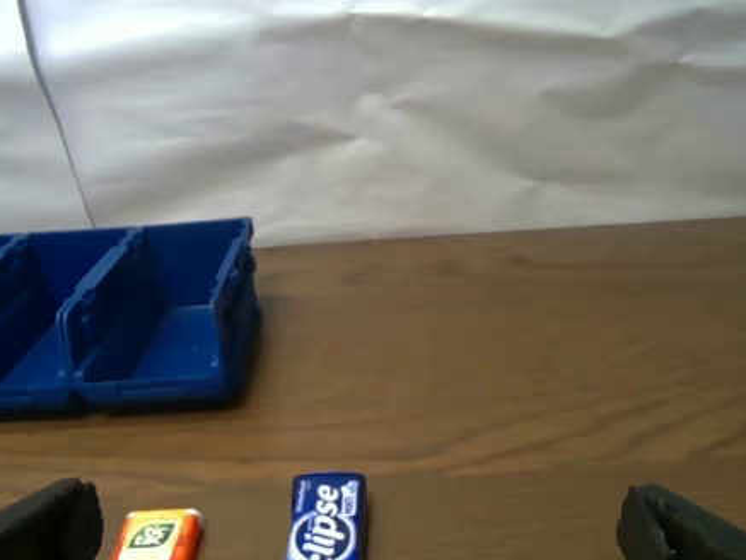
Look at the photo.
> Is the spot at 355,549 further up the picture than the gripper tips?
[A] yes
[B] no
B
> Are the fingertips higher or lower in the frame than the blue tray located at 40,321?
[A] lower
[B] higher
A
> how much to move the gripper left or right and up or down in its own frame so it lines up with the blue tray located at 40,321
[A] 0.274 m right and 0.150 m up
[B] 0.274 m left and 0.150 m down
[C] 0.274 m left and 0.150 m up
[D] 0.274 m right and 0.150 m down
B
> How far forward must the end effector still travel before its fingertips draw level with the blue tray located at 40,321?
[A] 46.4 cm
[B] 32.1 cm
B
